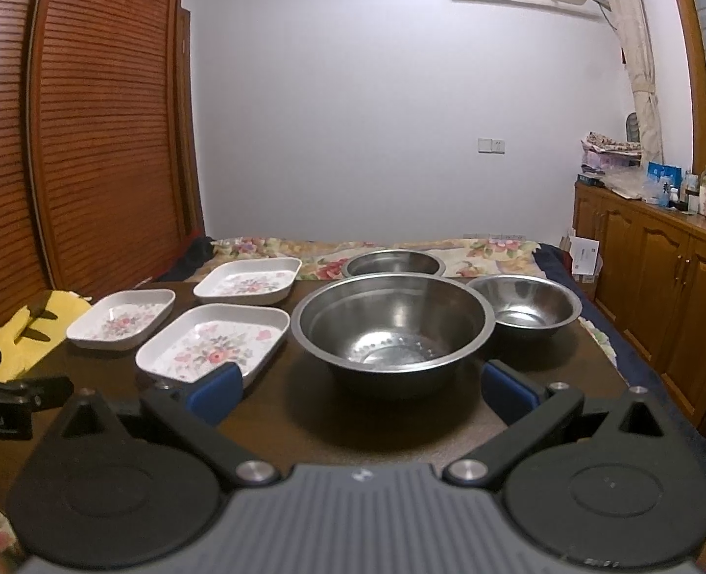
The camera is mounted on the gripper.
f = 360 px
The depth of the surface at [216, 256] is 1419mm.
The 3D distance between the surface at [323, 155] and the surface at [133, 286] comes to 1470mm.
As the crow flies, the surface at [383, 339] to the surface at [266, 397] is 135mm.
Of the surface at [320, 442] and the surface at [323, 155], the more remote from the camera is the surface at [323, 155].
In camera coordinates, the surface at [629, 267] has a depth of 1403mm.
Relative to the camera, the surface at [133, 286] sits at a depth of 1114mm.
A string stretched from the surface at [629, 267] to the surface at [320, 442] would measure 1811mm.
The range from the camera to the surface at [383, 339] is 370mm.
